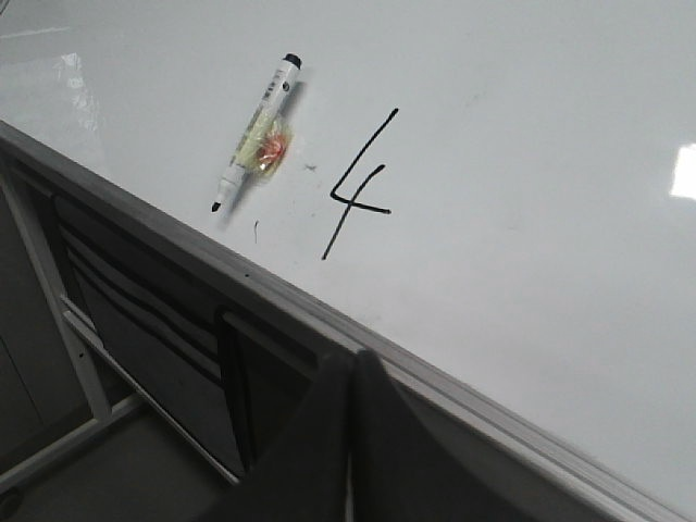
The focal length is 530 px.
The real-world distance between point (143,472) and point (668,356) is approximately 1228 millimetres.
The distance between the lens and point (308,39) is 422 millimetres.
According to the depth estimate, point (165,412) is 827 millimetres from the camera.
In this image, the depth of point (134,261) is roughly 613 millimetres.
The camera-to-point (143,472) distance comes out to 1208 millimetres.
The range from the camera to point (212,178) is 429 millimetres.
